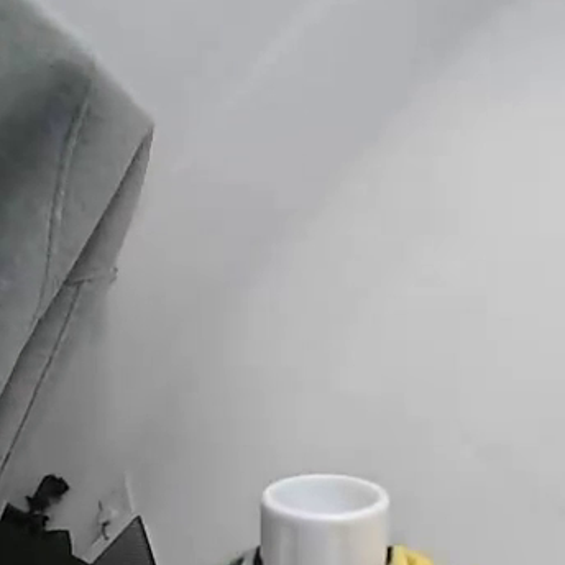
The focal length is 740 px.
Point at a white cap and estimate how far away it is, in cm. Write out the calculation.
Location: (330, 529)
Edges: (261, 537), (386, 537)
Size in pixels = 386 - 261 = 125 px
Real size ~ 2.0 cm
Distance = focal length * real size / size in pixels = 740 * 2.0 / 125 = 11.8 cm
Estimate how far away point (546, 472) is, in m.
0.87
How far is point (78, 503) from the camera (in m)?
1.50
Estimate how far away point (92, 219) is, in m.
0.51
